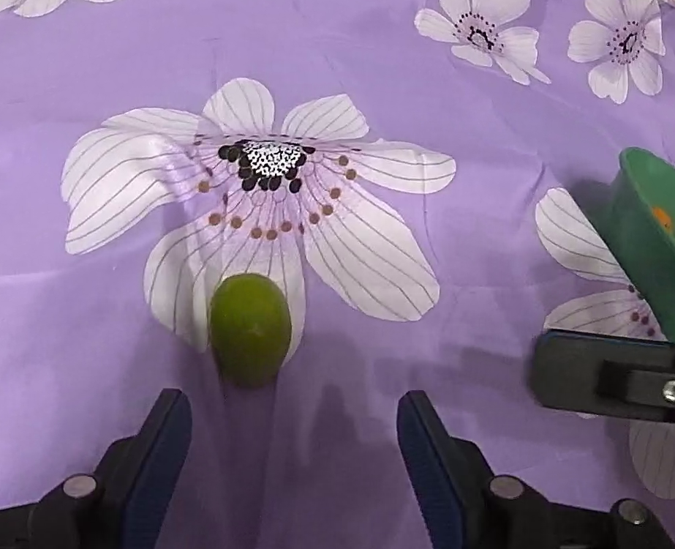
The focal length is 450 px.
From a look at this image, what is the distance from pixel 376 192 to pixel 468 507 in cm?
20.6

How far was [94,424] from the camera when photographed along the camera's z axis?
13.1cm

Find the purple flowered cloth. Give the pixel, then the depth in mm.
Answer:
(154, 28), 353 mm

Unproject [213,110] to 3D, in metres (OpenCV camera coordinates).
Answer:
(-0.085, -0.115, 0.290)

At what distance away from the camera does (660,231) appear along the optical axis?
0.739 feet

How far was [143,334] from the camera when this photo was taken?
150 mm

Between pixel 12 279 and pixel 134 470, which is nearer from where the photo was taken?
pixel 134 470

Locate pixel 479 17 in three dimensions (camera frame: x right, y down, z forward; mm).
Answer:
(227, -396, 591)

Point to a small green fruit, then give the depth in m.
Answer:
(251,331), 0.167 m

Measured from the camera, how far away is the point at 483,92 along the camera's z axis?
1.420 feet

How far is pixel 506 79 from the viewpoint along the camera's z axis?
0.505 metres

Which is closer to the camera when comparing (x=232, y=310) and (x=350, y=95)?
(x=232, y=310)

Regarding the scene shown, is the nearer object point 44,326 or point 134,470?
point 134,470

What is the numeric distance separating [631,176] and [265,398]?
27.6cm

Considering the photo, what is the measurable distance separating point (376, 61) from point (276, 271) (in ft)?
0.970

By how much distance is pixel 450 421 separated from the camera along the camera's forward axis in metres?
0.194

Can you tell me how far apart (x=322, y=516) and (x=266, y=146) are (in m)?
0.183

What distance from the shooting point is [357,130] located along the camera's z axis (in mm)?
317

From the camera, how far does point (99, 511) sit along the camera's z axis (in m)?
0.065
